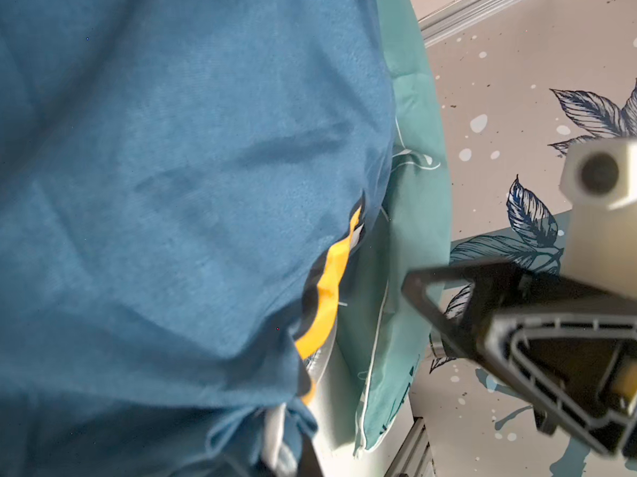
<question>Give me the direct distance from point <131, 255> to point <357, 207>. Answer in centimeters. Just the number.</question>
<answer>12.4</answer>
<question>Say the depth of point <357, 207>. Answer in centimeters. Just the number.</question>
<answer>17.3</answer>
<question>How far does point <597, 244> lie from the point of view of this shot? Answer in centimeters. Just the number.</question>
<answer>21.0</answer>
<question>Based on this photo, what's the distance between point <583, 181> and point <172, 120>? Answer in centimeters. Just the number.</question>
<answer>21.6</answer>
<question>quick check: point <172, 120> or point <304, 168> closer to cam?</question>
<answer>point <172, 120></answer>
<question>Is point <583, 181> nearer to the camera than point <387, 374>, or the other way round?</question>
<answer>point <583, 181></answer>
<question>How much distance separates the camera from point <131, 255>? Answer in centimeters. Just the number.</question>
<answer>6.1</answer>
